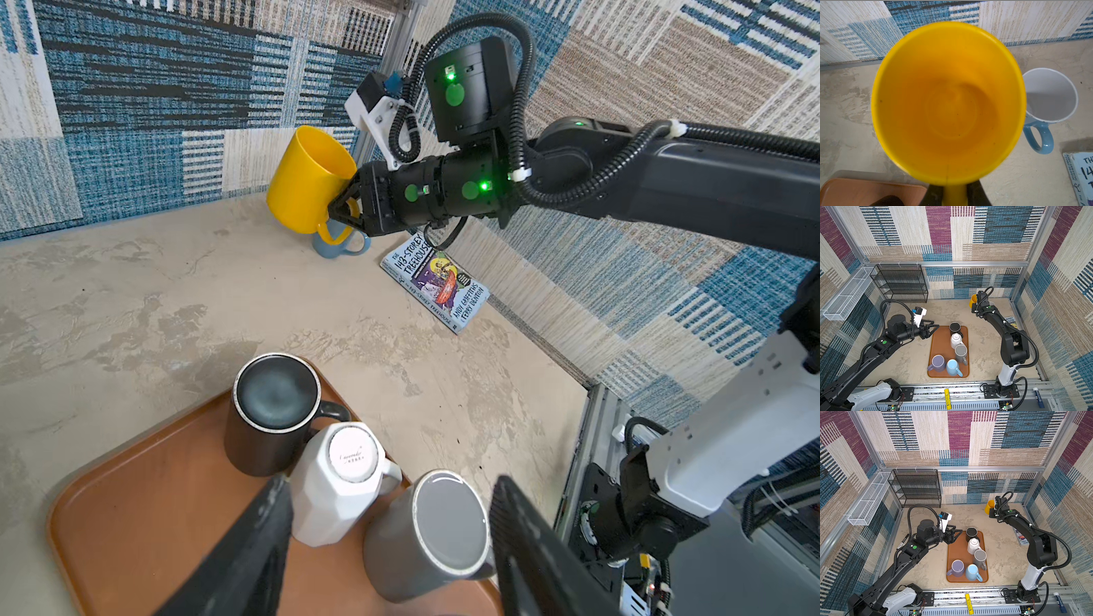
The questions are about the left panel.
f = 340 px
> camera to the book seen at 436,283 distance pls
About 67.5 centimeters.
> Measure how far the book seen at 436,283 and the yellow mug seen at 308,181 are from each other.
About 35.1 centimeters.
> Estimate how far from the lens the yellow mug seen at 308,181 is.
About 37.6 centimeters.
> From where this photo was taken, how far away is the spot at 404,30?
About 68.7 centimeters.
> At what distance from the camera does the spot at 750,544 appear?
About 62.2 centimeters.
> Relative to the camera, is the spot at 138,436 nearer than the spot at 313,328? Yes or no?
Yes.
